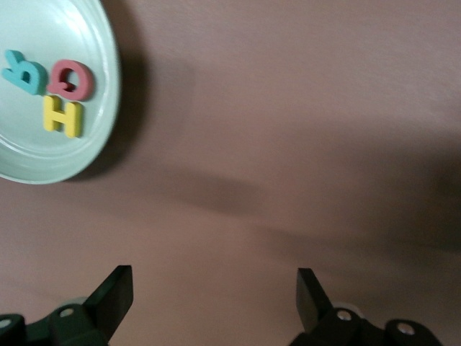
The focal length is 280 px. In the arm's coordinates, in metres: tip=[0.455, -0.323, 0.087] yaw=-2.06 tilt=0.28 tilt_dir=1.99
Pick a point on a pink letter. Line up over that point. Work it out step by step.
Pink letter: at (60, 86)
Going straight down, the gripper lands at: (239, 213)
Offset right in the image ≈ -0.147 m
Offset up in the image ≈ 0.113 m
Image right, in the arm's axes = (cos(yaw), sin(yaw)) = (cos(-2.06), sin(-2.06)) = (-0.470, -0.883)
Image up, in the arm's axes = (-sin(yaw), cos(yaw)) = (0.883, -0.470)
Move = offset right · image right + offset up · image up = -0.147 · (-0.470, -0.883) + 0.113 · (0.883, -0.470) = (0.169, 0.077) m
Goal = tip + move = (0.455, -0.323) + (0.169, 0.077) = (0.624, -0.246) m
Length of the move = √(0.169² + 0.077²) = 0.186 m
Lined up before the move (within 0.02 m)? 0.186 ≥ 0.02, so no
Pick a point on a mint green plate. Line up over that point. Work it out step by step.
Mint green plate: at (50, 30)
Going straight down, the gripper lands at: (239, 213)
Offset right in the image ≈ -0.150 m
Offset up in the image ≈ 0.157 m
Image right, in the arm's axes = (cos(yaw), sin(yaw)) = (cos(-2.06), sin(-2.06)) = (-0.470, -0.883)
Image up, in the arm's axes = (-sin(yaw), cos(yaw)) = (0.883, -0.470)
Move = offset right · image right + offset up · image up = -0.150 · (-0.470, -0.883) + 0.157 · (0.883, -0.470) = (0.209, 0.059) m
Goal = tip + move = (0.455, -0.323) + (0.209, 0.059) = (0.664, -0.264) m
Length of the move = √(0.209² + 0.059²) = 0.217 m
Lined up before the move (within 0.02 m)? 0.217 ≥ 0.02, so no
